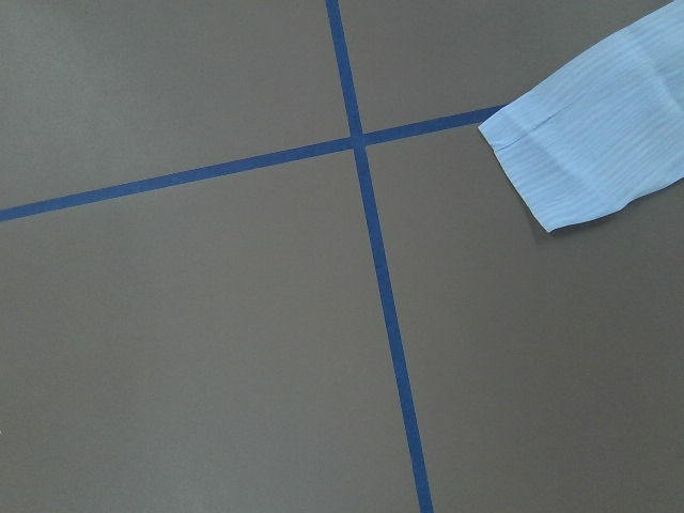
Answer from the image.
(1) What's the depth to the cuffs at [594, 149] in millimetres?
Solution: 376 mm
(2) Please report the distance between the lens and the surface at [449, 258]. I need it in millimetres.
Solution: 384 mm
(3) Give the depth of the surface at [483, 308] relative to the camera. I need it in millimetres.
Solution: 380 mm
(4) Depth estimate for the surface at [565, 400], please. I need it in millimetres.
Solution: 371 mm
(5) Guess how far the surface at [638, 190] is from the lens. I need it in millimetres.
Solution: 372 mm
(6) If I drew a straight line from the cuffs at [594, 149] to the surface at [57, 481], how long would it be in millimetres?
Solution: 502 mm
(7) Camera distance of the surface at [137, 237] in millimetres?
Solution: 408 mm
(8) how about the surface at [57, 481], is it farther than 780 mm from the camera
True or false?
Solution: false
